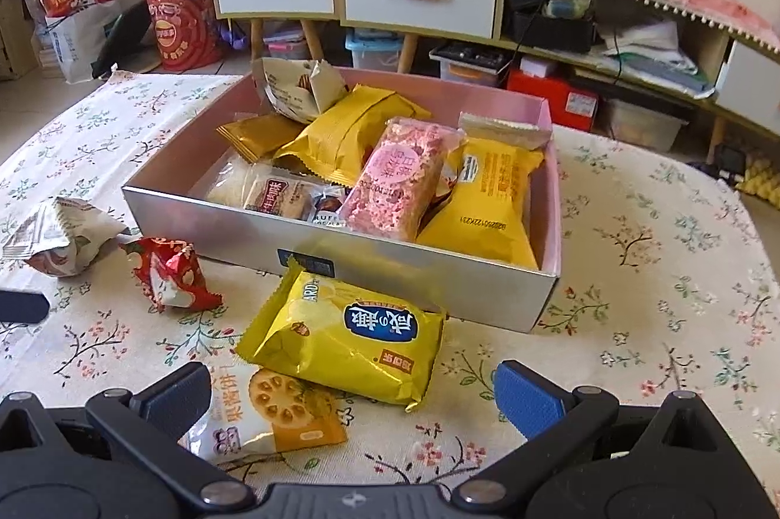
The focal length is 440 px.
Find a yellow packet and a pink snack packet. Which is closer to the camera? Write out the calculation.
Yellow packet: at (334, 334), depth ≈ 19.0 cm
Pink snack packet: at (386, 204), depth ≈ 22.5 cm
Comparison: 19.0 < 22.5
Closer to the camera: yellow packet
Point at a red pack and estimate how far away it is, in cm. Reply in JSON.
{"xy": [167, 270], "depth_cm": 21.5}
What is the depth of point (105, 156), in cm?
37.0
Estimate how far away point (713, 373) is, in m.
0.189
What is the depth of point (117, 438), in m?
0.066
